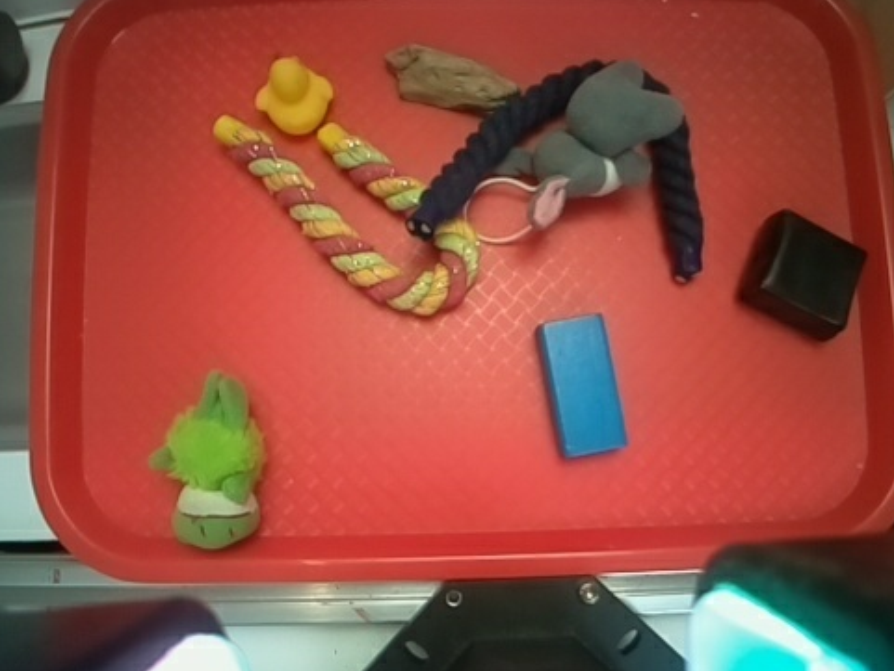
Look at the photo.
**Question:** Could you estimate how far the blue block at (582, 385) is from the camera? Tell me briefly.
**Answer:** It's 28.0 cm away.

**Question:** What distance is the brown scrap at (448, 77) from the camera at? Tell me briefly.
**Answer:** It's 28.5 cm away.

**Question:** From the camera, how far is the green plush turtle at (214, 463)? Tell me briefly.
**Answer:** That's 26.5 cm.

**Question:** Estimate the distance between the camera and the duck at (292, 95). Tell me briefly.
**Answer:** About 27.7 cm.

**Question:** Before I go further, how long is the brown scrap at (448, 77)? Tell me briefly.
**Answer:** Somewhere around 6.1 cm.

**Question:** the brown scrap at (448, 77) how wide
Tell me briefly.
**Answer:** Somewhere near 2.6 cm.

